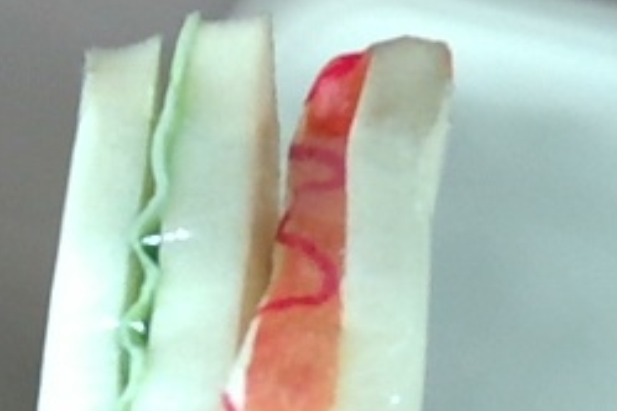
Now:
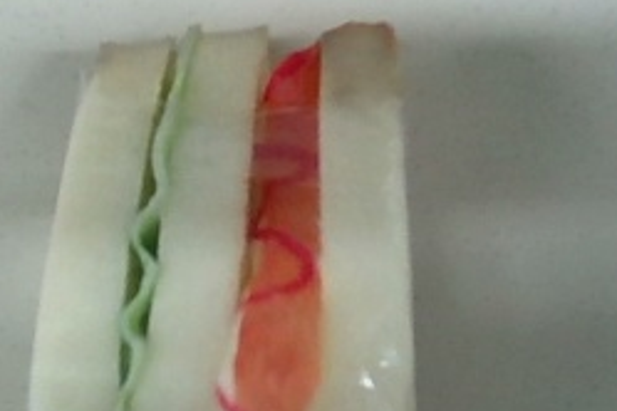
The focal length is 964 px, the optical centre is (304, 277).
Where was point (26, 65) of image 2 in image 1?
out of view
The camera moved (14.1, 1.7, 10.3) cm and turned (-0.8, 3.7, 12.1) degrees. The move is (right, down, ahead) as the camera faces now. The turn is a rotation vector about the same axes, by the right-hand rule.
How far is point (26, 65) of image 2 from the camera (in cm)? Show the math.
Same point in image 1: out of view, so can't triangulate
Estimated depth ≈ 15.5 cm
